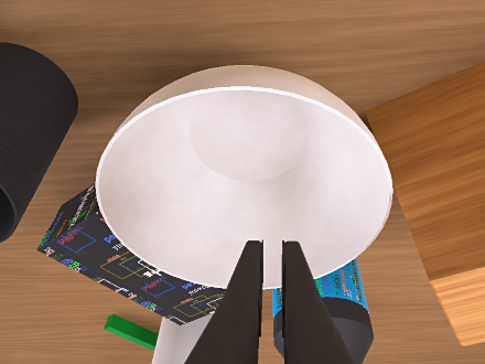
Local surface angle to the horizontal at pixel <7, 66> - 86 degrees
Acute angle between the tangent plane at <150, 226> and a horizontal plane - 74 degrees
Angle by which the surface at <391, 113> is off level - 90 degrees
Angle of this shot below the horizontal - 46 degrees
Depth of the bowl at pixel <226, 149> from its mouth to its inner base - 64 mm
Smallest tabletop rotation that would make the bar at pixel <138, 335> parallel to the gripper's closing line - 52 degrees
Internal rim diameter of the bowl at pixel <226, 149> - 145 mm
